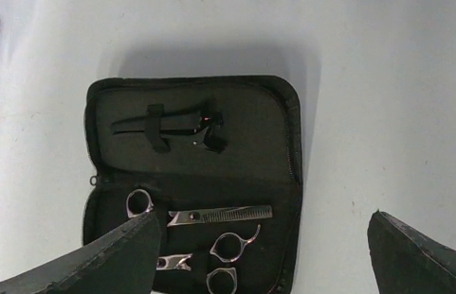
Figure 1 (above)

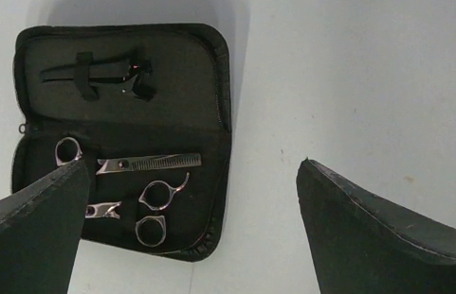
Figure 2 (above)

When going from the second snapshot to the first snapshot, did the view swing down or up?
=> Up.
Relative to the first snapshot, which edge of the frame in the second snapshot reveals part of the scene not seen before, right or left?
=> Right.
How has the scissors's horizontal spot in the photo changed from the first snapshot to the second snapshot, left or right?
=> Left.
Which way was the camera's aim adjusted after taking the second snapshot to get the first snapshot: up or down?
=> Up.
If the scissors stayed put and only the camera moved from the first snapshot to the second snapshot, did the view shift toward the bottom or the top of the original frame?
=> The bottom.
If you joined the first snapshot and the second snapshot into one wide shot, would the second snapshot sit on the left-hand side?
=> No.
